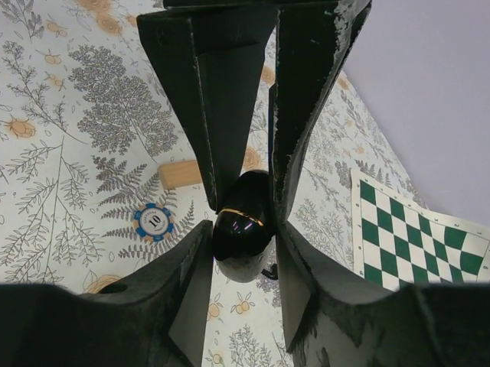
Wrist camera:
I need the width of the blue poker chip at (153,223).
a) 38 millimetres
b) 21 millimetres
a) 38 millimetres
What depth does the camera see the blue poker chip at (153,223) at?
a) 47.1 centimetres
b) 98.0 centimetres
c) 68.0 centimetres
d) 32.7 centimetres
d) 32.7 centimetres
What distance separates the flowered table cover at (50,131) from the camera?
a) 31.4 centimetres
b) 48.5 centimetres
a) 31.4 centimetres
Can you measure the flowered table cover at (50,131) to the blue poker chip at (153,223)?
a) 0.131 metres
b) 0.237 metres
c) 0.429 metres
a) 0.131 metres
